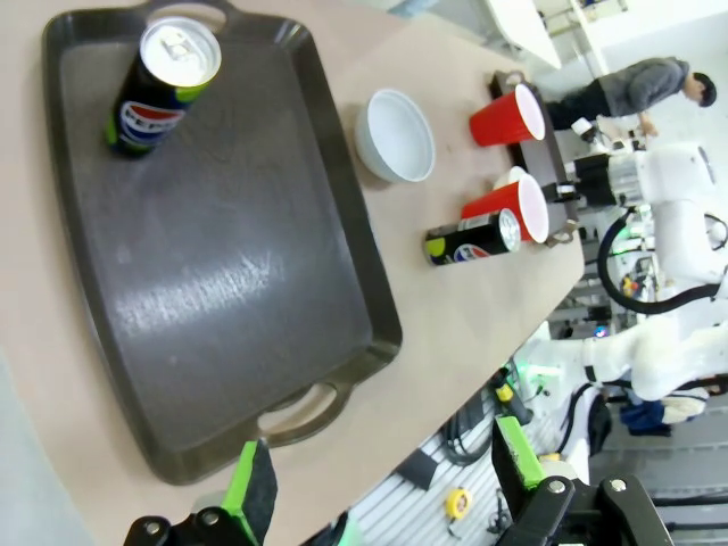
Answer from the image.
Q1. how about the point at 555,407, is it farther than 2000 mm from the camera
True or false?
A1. False

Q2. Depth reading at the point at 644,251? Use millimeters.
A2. 2025 mm

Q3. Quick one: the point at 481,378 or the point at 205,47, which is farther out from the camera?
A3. The point at 481,378

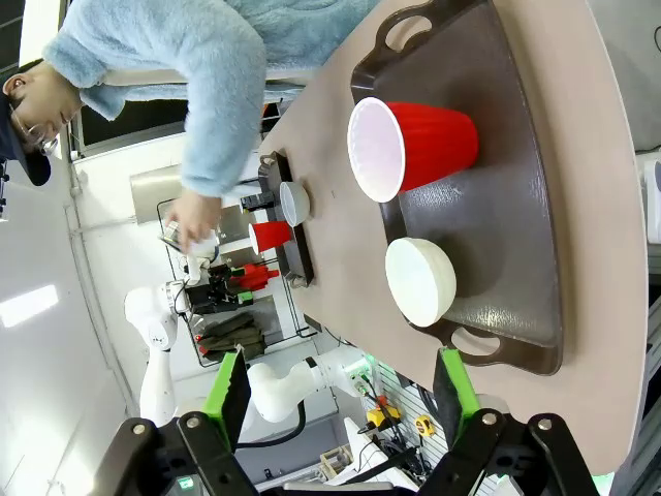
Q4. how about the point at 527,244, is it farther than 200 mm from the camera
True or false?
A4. True

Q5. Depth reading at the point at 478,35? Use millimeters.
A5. 302 mm

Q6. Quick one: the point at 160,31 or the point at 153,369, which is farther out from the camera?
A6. The point at 153,369

